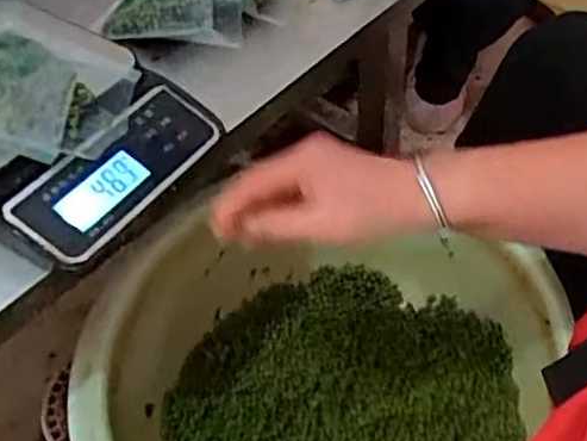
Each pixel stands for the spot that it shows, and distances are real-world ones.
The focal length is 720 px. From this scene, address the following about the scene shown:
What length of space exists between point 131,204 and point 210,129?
81 mm

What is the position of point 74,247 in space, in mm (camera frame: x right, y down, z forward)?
(-132, 16, 477)

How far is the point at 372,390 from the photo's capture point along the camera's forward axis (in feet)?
2.12

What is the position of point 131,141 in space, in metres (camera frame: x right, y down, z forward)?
(-0.107, -0.054, 0.512)

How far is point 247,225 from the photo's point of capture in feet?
1.49

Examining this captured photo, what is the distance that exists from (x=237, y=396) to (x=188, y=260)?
12.6cm

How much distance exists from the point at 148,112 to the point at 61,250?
120 mm

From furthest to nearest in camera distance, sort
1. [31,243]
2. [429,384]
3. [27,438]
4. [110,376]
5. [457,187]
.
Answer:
[27,438], [429,384], [110,376], [31,243], [457,187]

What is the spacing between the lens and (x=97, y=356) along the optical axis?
0.57 m

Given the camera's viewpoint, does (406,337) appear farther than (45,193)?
Yes

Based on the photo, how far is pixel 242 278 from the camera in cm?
71.5

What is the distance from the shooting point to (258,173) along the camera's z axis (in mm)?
435

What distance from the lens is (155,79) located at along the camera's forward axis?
1.761 ft

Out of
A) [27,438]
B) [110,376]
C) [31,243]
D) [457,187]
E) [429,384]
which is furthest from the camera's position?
[27,438]

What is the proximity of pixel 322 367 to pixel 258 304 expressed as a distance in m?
0.09

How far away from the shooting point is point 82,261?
1.558 ft

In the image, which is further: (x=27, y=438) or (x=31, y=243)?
(x=27, y=438)

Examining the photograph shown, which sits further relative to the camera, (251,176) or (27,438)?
(27,438)

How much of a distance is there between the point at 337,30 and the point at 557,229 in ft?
0.97

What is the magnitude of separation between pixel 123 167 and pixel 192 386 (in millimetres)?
242

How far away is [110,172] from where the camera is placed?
504 mm

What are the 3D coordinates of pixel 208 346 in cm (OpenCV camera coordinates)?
(-7.4, 11.3, 68.7)

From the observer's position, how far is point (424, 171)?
1.424 feet
